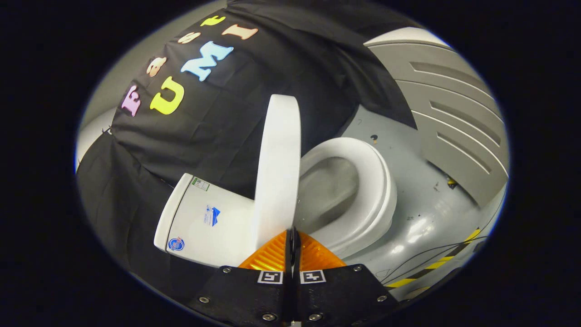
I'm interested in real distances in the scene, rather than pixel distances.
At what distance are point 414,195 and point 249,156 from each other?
1055 millimetres

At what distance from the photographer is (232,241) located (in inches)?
14.89

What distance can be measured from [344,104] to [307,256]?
3.938 feet

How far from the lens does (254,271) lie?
6.5 centimetres

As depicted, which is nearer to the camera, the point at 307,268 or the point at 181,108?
the point at 307,268

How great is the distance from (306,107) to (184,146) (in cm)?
97.3

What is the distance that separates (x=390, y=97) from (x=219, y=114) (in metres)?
1.175

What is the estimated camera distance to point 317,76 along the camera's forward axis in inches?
34.58

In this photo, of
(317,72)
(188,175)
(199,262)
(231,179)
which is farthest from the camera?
(231,179)

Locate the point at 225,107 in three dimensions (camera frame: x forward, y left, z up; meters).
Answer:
(0.866, 0.479, 0.488)

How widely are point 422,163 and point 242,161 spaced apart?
1150mm

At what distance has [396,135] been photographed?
2.345 ft

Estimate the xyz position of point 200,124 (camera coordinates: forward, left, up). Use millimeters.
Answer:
(873, 682, 376)

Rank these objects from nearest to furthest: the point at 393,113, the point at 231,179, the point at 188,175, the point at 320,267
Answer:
the point at 320,267
the point at 188,175
the point at 393,113
the point at 231,179

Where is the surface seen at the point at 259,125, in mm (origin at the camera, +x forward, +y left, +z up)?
(964, 239, 347)

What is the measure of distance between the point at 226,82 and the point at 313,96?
0.640 meters

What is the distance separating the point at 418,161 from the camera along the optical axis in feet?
1.822

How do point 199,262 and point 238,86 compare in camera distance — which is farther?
point 238,86

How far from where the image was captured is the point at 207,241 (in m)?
0.321

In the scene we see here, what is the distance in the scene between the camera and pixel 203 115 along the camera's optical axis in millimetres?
853

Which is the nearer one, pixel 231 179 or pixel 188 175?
pixel 188 175

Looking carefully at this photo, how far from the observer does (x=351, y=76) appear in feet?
2.645

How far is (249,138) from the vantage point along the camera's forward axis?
0.992 metres
